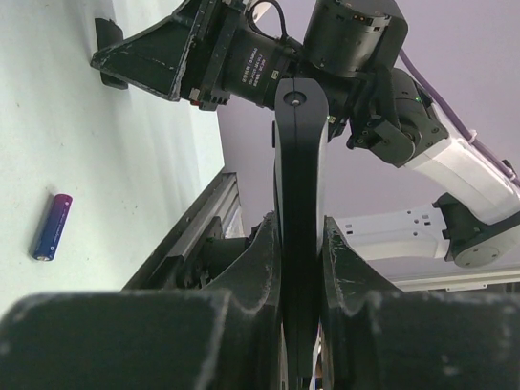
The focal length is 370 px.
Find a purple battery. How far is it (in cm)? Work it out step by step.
Position in the image: (48, 244)
Endpoints: (41, 260), (66, 195)
Span in pixels = √((66 − 41)² + (260 − 195)²) = 70 px
True span ≈ 4.4 cm
Distance from the camera = focal length × true span / span in pixels = 370 × 4.4 / 70 = 23.3 cm
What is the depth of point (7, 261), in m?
0.199
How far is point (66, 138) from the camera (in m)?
0.264
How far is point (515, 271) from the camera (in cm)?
91.3
